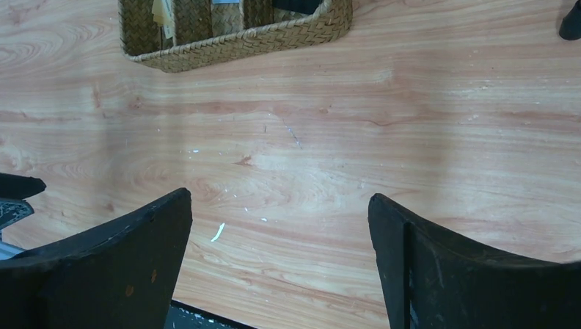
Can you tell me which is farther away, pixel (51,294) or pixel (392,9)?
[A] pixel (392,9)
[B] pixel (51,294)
[A]
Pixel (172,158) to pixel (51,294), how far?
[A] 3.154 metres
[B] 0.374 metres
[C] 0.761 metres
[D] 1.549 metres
[B]
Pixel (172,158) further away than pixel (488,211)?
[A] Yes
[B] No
[A]
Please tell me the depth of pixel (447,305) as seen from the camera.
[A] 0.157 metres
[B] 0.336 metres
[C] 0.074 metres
[C]
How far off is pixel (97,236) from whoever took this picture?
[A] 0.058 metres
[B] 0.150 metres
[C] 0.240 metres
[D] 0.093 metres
[D]
